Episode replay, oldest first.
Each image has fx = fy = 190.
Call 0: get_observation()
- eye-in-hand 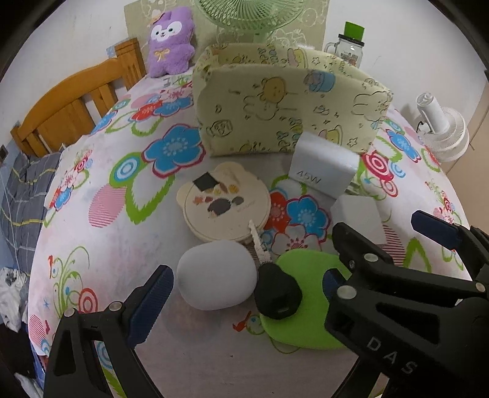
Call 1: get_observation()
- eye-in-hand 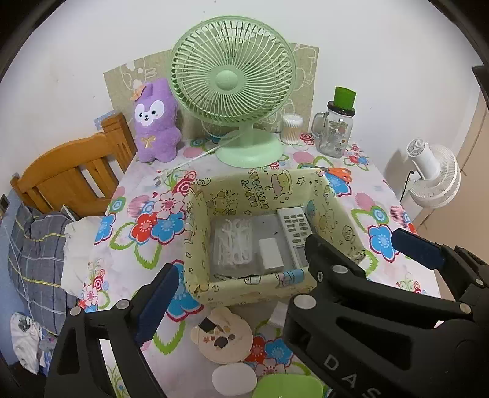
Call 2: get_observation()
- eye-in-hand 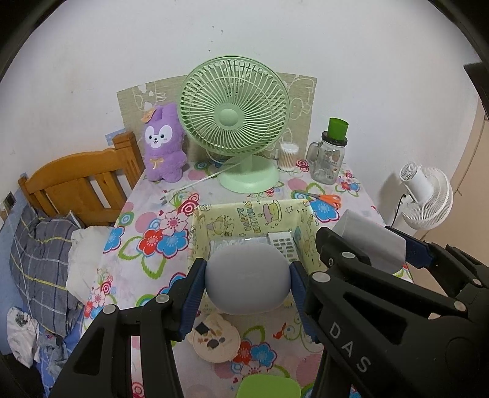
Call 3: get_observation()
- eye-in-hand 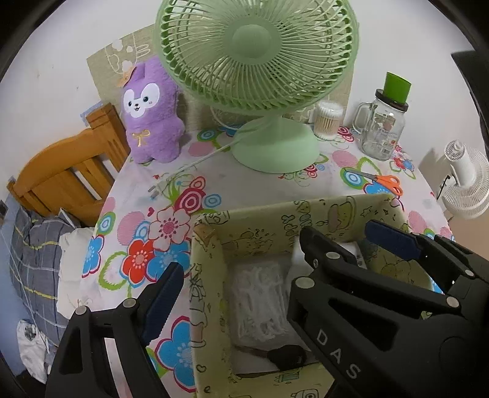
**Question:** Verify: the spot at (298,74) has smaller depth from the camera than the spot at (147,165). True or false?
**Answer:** True

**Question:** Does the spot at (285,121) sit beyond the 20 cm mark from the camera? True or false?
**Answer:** True

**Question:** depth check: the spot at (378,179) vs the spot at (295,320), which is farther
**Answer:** The spot at (378,179)

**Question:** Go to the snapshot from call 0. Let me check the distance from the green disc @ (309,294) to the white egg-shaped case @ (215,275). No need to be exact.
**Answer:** Roughly 7 cm

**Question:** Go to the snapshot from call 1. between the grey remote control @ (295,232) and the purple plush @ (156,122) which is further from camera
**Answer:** The purple plush

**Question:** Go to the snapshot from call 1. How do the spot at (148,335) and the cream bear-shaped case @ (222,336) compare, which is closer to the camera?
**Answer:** The spot at (148,335)

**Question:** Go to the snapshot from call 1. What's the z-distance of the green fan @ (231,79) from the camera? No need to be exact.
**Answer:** Roughly 23 cm

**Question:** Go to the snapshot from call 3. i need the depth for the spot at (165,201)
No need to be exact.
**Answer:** Roughly 29 cm

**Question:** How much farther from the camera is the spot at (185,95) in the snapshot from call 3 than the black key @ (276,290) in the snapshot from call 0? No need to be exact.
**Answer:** 23 cm

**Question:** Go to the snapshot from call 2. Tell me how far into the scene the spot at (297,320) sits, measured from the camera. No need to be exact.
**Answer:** Roughly 26 cm

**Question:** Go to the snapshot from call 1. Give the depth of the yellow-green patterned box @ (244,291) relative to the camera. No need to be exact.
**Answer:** Roughly 17 cm

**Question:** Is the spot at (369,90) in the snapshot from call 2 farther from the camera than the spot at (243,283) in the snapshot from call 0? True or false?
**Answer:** True

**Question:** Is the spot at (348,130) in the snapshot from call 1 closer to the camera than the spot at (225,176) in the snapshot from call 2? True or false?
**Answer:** True

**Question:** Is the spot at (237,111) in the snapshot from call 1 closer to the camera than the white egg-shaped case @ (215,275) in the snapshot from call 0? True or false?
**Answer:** False

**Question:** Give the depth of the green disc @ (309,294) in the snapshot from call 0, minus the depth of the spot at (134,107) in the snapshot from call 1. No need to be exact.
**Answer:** -25 cm

